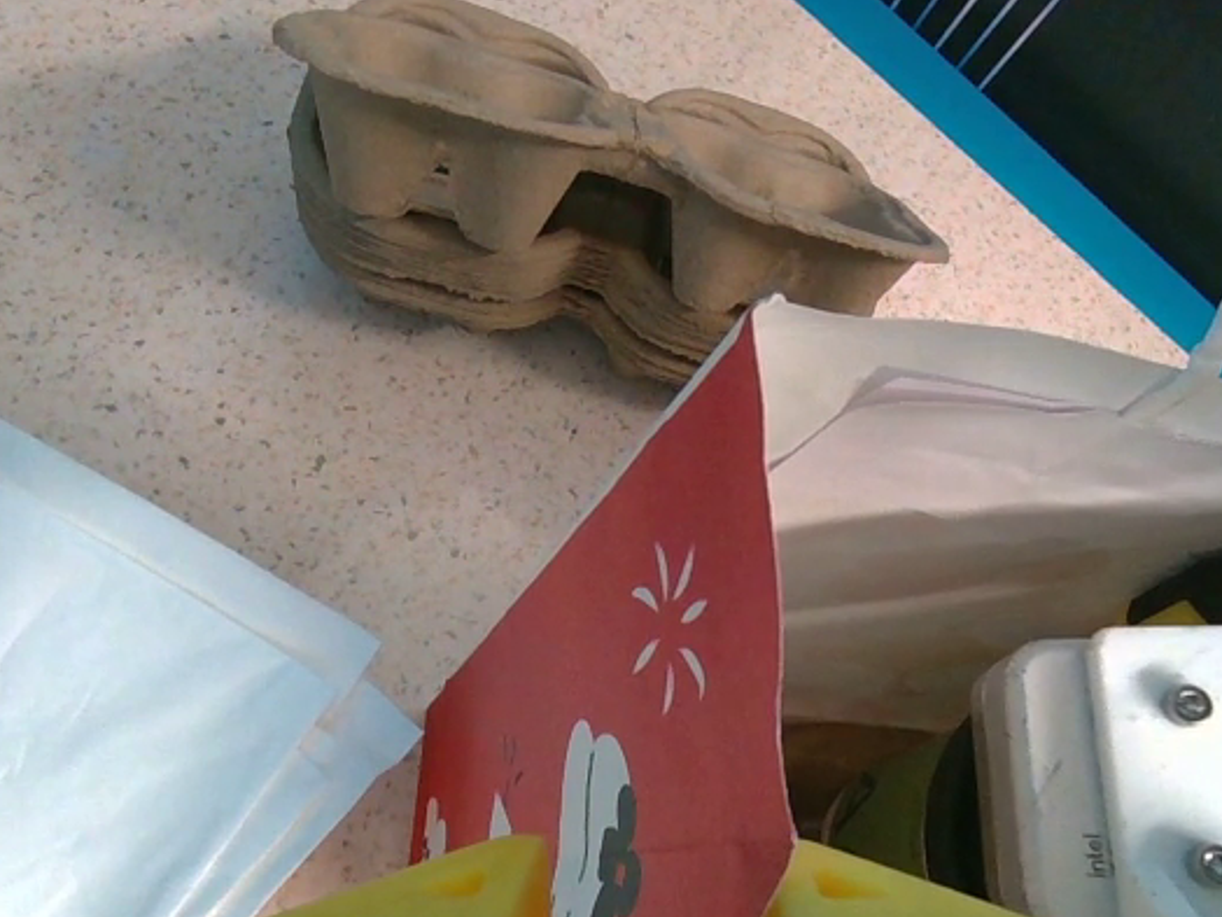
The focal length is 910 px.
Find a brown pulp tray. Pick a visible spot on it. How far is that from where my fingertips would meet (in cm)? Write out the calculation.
Where the fingertips would meet: at (648, 883), depth: about 9.3 cm
Brown pulp tray: at (479, 183), depth: about 26.7 cm
Ahead = object depth - fingertip depth = 26.7 - 9.3 = 17.4 cm
Right of the fingertips: about -4.8 cm
Down from the fingertips: about -14.2 cm
Straight-line distance = sqrt(ahead^2 + right^2 + down^2) = sqrt(17.4^2 + (-4.8)^2 + (-14.2)^2) = 23.0 cm
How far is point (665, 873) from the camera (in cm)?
9.9
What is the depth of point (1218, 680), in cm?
11.8
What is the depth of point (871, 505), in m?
0.149
